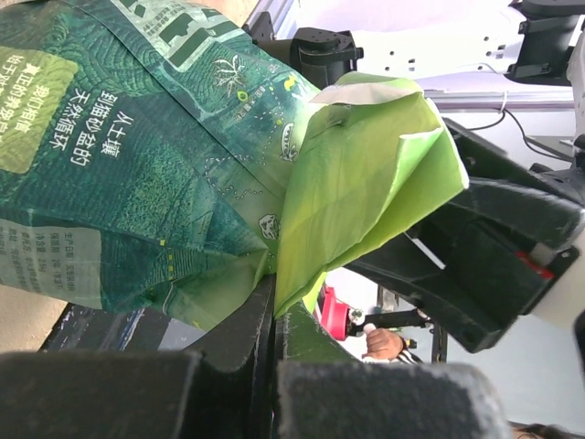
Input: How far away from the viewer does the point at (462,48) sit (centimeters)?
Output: That's 42.8 centimeters.
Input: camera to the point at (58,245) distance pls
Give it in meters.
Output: It's about 0.131 meters away.
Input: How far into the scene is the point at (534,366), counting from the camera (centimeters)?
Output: Its depth is about 244.7 centimeters.
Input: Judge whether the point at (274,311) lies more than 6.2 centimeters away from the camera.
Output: Yes
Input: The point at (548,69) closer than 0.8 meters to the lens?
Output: Yes
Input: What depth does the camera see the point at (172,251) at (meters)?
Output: Estimated at 0.137 meters.
